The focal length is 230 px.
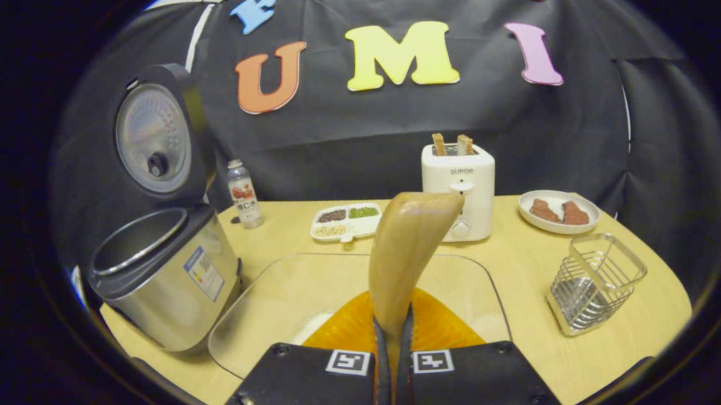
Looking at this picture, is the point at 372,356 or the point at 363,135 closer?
the point at 372,356

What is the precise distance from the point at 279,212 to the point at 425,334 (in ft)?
2.038

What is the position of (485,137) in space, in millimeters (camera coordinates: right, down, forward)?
(382, -232, 607)

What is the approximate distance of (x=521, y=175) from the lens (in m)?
0.617

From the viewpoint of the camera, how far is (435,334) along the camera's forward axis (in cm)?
8.3

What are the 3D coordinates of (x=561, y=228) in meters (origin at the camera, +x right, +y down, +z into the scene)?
(0.383, 0.060, 0.313)

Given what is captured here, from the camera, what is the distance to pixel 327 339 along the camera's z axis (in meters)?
0.083

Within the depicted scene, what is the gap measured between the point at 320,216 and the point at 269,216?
0.169 m

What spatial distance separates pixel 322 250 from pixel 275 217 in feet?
0.846

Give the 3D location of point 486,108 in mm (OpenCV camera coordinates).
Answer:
(379, -331, 574)

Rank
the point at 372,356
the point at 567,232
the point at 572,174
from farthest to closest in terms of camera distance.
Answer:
1. the point at 572,174
2. the point at 567,232
3. the point at 372,356

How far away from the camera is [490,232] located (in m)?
0.373

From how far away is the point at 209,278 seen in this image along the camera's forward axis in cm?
22.3

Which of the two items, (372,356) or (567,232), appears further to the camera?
(567,232)

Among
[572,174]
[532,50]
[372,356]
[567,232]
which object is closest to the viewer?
[372,356]

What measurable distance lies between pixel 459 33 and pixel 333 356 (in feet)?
2.904

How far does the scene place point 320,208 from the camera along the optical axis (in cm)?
63.2

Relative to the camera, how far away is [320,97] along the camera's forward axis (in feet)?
2.177

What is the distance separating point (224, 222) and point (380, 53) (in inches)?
30.78

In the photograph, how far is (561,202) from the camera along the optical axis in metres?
0.423

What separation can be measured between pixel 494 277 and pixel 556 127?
0.660 metres

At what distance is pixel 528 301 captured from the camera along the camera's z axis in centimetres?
21.8

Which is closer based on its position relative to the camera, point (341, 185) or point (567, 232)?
point (567, 232)
